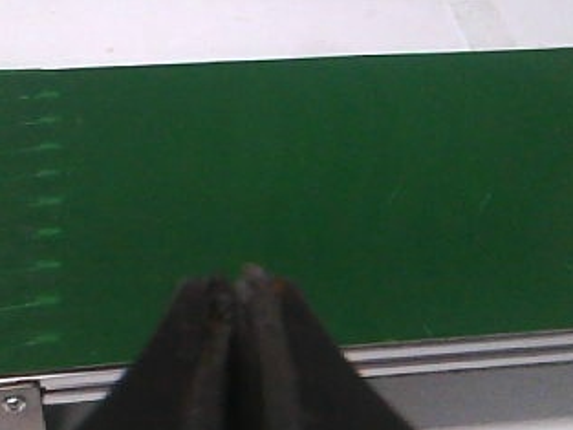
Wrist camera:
### Check whether the distance from the camera to the spot at pixel (x=561, y=218) is below 20 centimeters.
no

### Estimate the distance between the camera and the spot at pixel (x=506, y=161). No need to be exact.
about 39 centimeters

### Find the depth of the spot at pixel (x=205, y=233). No need to be exact.
about 34 centimeters

### Does the spot at pixel (x=193, y=258) sit beyond the 10 centimeters mark from the camera?
yes

### Tell me the distance from the viewpoint to the spot at pixel (x=141, y=222). No need to be exact.
about 34 centimeters

